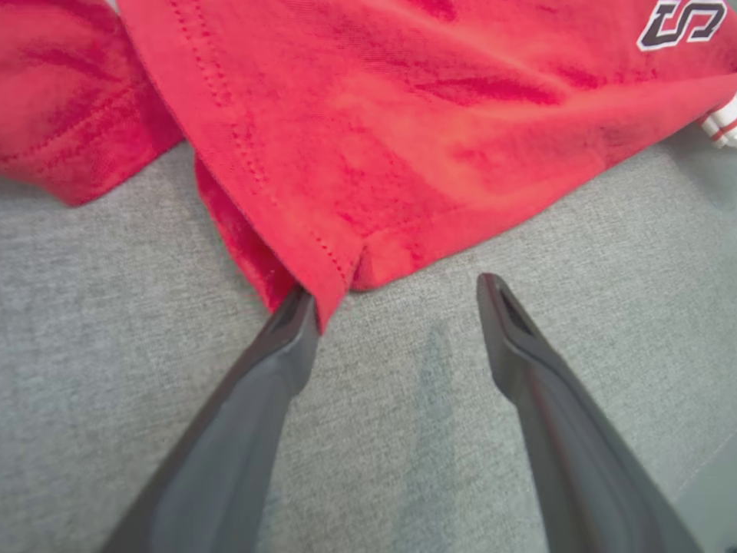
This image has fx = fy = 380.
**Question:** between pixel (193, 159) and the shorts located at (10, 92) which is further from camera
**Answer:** Pixel (193, 159)

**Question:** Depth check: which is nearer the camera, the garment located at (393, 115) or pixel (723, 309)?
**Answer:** The garment located at (393, 115)

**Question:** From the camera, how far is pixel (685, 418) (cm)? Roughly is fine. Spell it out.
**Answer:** Sixteen centimetres

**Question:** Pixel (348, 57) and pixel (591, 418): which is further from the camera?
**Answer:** Pixel (348, 57)

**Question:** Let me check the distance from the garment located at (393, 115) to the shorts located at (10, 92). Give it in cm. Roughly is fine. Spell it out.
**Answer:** Ten centimetres

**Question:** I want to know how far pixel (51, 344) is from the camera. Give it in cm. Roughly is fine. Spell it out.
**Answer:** Nine centimetres

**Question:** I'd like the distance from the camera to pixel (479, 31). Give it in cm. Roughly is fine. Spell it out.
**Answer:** Fourteen centimetres

